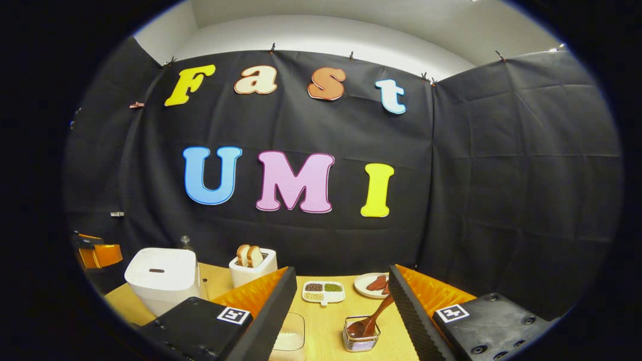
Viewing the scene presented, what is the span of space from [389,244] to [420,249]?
24.8cm

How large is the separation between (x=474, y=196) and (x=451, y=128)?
0.497 m

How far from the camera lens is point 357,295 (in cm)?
59.0

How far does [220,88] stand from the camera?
0.842 meters

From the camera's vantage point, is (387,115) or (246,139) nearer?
(246,139)

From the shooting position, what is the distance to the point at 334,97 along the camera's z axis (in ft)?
3.193

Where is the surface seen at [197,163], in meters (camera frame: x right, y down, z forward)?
(-0.639, -0.102, 0.819)

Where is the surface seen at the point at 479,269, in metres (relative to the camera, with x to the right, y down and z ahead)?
(0.739, 0.485, 0.563)

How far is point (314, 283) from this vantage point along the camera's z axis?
0.676 m

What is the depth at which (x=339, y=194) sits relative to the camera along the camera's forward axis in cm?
93.0

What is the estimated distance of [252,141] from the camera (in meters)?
0.869

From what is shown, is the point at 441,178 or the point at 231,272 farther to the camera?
the point at 441,178

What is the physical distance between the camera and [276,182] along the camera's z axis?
0.876m

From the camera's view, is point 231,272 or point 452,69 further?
point 452,69

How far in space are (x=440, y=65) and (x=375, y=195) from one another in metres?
1.623

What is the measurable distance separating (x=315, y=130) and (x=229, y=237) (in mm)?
753

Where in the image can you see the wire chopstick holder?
[359,340]

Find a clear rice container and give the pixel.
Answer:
(288, 340)

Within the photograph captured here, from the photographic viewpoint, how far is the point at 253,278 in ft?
1.669

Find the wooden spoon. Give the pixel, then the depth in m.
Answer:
[372,319], 0.331 m
